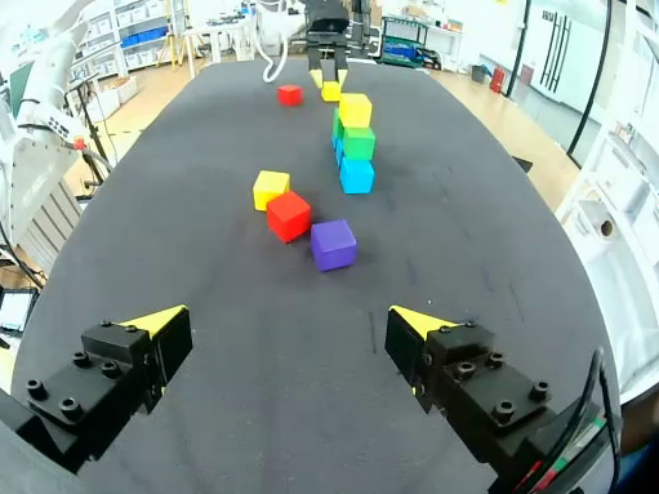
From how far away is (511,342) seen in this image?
0.666ft

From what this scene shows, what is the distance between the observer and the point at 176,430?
13.7 cm

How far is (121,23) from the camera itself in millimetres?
2228

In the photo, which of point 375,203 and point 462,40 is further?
point 462,40

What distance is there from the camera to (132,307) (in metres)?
0.188

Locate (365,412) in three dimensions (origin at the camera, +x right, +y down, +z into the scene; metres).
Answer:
(0.028, 0.117, 0.167)

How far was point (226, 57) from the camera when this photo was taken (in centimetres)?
293.7

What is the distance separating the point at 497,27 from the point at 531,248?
17.656 feet

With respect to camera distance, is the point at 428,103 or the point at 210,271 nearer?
the point at 210,271

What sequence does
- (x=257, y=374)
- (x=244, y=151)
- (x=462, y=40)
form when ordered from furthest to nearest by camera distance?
(x=462, y=40)
(x=244, y=151)
(x=257, y=374)

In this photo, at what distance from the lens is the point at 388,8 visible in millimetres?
2948

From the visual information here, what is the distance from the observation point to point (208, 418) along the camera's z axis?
0.489 ft

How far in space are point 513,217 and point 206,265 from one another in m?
0.373

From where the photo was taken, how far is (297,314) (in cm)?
21.0

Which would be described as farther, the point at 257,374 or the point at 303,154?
the point at 303,154

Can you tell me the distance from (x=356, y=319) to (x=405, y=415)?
0.290ft

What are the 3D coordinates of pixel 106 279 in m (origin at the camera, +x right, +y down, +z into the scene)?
(-0.212, 0.039, 0.198)

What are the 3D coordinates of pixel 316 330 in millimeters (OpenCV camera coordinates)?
(-9, 65, 203)

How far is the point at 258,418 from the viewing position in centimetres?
15.6

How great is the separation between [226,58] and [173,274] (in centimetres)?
392.8

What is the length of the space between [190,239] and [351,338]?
6.91 inches

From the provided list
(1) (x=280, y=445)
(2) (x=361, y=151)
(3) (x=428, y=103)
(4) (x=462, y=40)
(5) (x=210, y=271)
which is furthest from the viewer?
(4) (x=462, y=40)

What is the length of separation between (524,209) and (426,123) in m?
0.238
